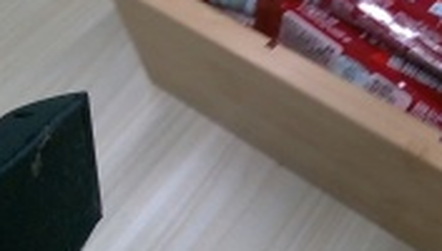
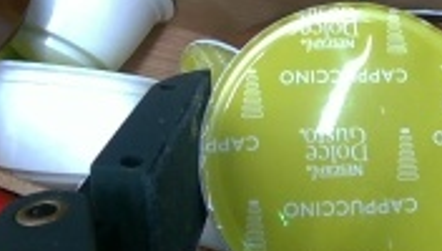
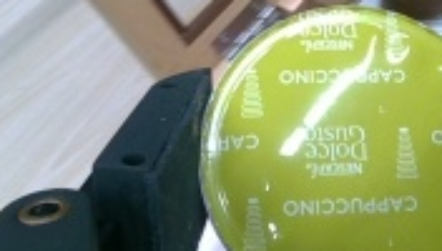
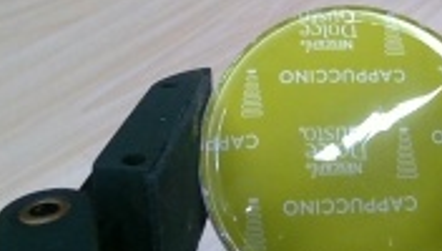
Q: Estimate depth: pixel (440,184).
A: 8.1 cm.
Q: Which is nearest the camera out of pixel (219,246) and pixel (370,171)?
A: Pixel (370,171).
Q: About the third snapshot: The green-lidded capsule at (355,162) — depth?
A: 8.0 cm.
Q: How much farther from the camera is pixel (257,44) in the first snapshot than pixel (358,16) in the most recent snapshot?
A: 11.4 cm.
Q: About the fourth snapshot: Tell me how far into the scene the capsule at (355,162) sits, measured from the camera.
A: 8.2 cm.
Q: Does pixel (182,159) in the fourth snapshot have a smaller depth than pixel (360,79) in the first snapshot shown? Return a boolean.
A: True
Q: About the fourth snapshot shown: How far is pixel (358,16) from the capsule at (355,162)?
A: 2.4 cm.
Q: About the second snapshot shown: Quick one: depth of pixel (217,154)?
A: 8.1 cm.
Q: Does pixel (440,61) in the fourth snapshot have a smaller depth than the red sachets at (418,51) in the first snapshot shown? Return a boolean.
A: True
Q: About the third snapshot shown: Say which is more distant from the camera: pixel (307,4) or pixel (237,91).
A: Pixel (307,4).
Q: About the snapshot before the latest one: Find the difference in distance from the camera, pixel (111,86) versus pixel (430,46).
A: 29.1 cm.
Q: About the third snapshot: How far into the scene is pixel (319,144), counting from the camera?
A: 8.1 cm.
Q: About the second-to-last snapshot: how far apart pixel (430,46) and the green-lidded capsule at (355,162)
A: 2.3 cm.
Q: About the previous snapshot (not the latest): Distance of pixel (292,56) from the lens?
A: 8.4 cm.
